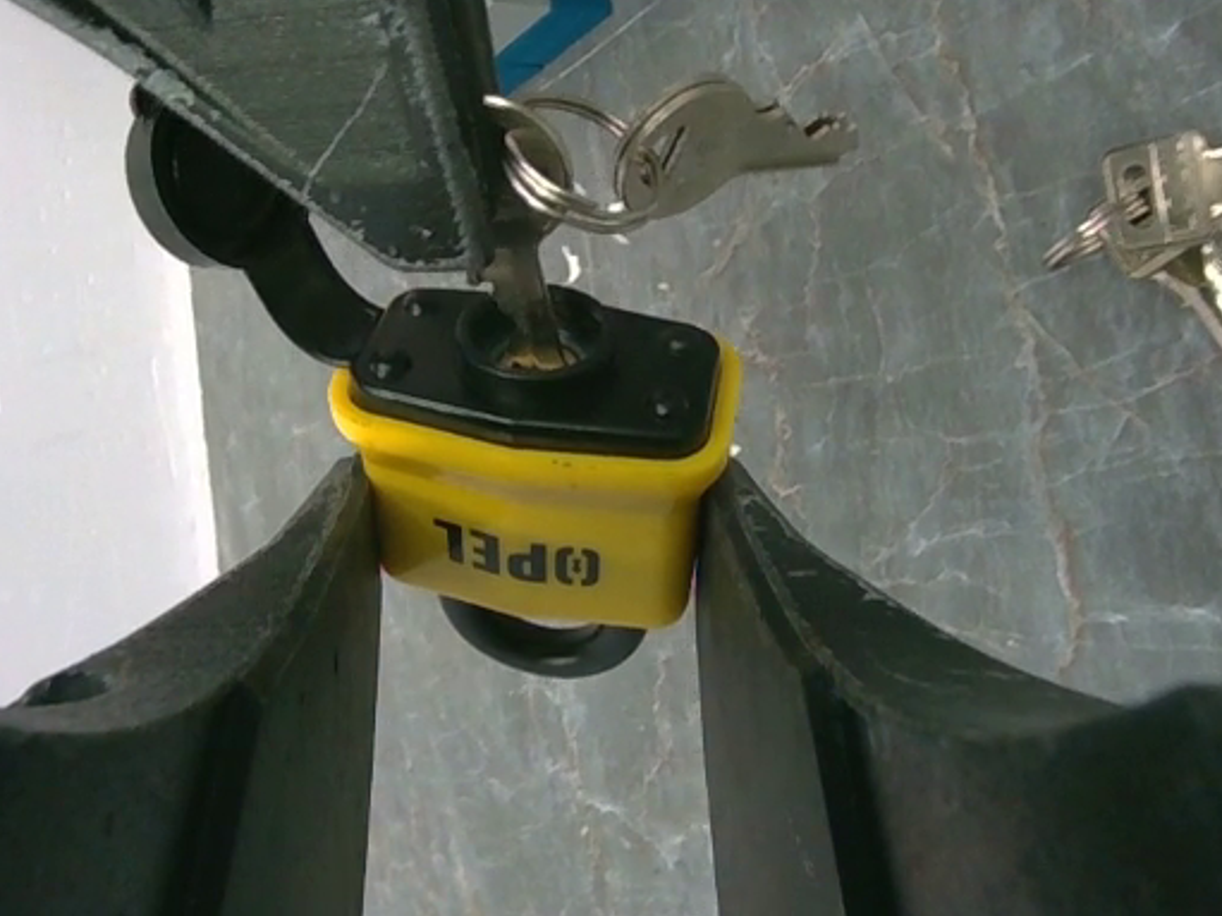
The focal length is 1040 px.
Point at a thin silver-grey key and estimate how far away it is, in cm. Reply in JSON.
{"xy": [709, 137], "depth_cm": 11.8}
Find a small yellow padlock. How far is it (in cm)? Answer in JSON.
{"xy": [539, 467], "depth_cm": 12.0}
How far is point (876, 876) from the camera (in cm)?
6.4
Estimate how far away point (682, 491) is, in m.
0.119
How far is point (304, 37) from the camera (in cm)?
9.8
